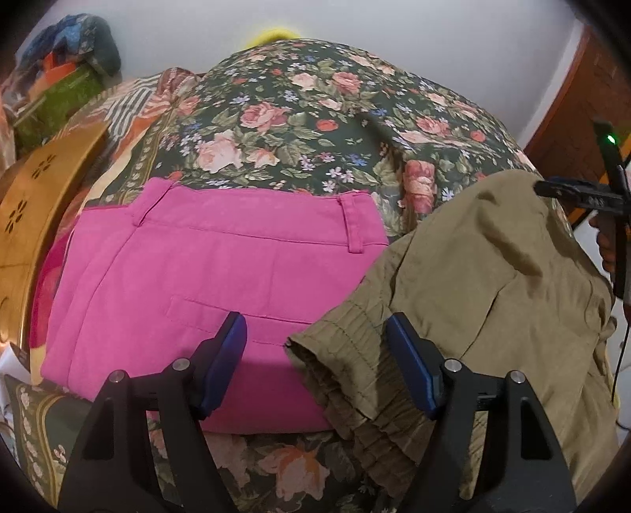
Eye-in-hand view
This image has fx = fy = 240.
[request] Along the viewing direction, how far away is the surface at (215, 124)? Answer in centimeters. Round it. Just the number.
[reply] 25
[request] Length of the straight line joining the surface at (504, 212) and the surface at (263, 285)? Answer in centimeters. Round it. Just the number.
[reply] 19
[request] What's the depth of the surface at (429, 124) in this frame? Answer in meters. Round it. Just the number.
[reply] 0.30
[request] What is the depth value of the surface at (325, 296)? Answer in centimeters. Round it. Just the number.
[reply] 13
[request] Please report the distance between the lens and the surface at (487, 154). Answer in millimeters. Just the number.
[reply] 209
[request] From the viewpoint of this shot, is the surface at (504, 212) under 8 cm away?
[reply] no
